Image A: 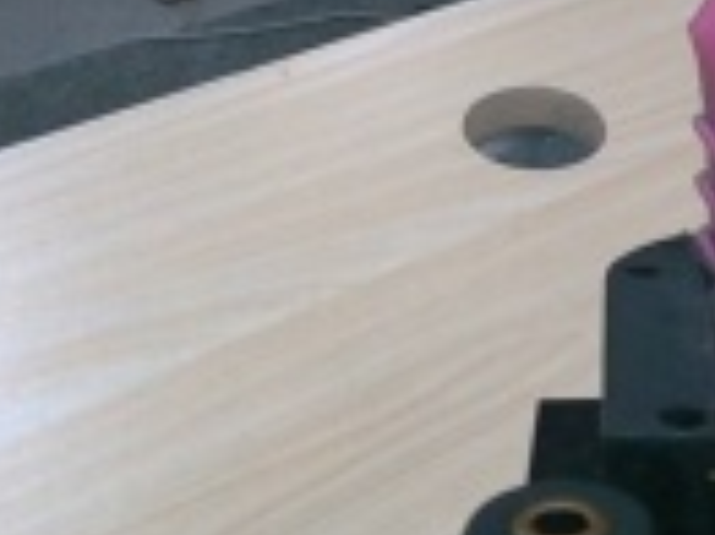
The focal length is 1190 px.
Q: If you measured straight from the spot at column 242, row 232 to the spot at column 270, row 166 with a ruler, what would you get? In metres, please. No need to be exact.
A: About 0.03 m
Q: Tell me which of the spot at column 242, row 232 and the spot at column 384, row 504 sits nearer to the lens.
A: The spot at column 384, row 504
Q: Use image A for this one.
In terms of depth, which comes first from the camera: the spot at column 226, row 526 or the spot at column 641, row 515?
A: The spot at column 641, row 515
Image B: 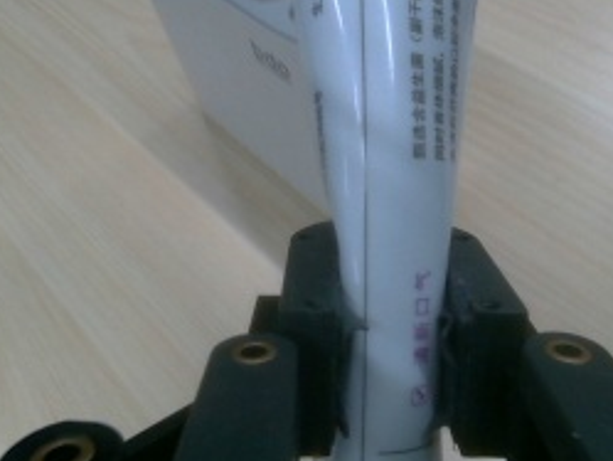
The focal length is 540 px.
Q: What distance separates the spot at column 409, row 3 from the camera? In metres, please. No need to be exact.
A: About 0.07 m
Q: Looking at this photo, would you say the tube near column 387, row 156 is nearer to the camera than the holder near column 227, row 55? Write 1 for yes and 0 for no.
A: 1
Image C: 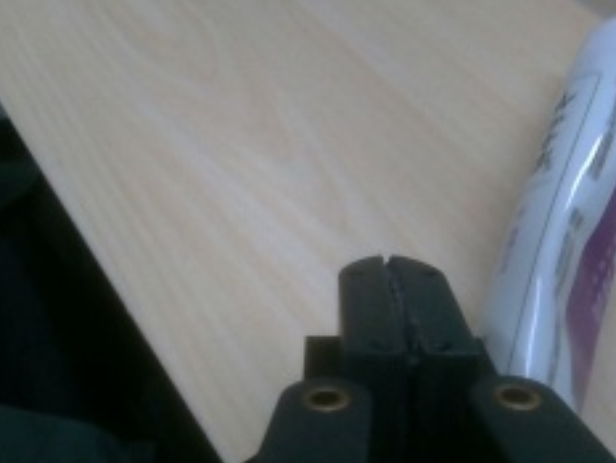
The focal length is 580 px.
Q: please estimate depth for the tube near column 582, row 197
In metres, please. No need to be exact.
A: About 0.13 m
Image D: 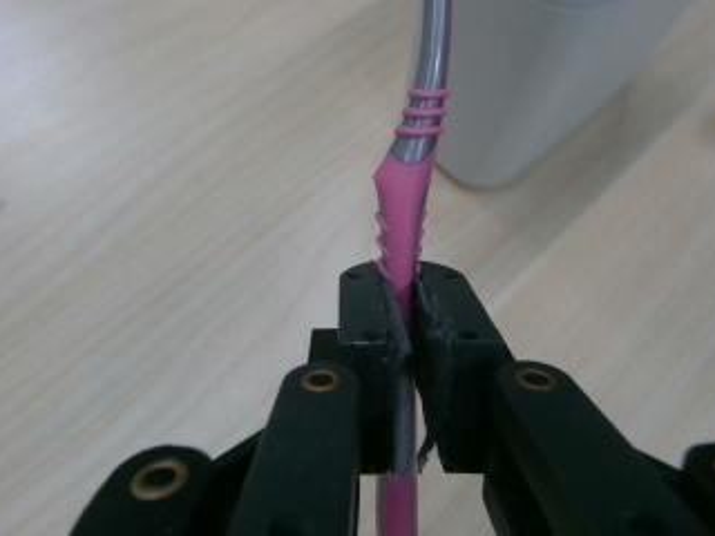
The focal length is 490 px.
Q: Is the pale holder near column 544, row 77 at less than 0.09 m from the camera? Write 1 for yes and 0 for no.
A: 0
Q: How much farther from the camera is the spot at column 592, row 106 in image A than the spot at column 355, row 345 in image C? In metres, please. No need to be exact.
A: 0.35 m
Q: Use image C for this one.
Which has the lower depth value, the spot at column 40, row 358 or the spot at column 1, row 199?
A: The spot at column 40, row 358
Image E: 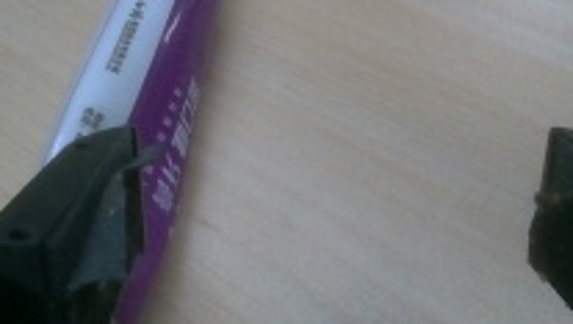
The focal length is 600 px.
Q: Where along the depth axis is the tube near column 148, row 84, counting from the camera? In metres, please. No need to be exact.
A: About 0.14 m
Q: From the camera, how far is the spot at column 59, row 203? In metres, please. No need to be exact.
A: About 0.07 m
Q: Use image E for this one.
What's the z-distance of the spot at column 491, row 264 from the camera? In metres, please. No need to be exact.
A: About 0.14 m
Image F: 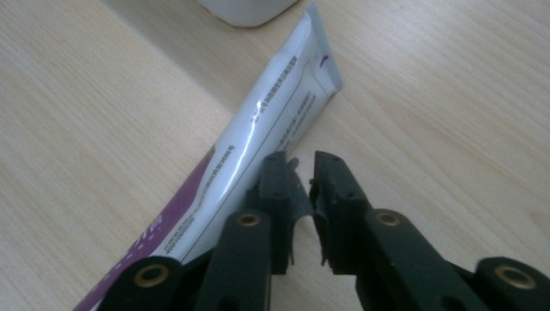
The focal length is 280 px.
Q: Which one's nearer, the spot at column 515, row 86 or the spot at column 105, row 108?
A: The spot at column 105, row 108
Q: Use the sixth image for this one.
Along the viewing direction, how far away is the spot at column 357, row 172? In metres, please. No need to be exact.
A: About 0.14 m
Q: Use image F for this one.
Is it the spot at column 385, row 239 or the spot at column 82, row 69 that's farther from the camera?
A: The spot at column 82, row 69
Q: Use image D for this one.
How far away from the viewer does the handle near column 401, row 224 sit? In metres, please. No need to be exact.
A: About 0.09 m
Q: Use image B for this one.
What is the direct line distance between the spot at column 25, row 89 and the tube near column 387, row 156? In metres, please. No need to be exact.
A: About 0.34 m
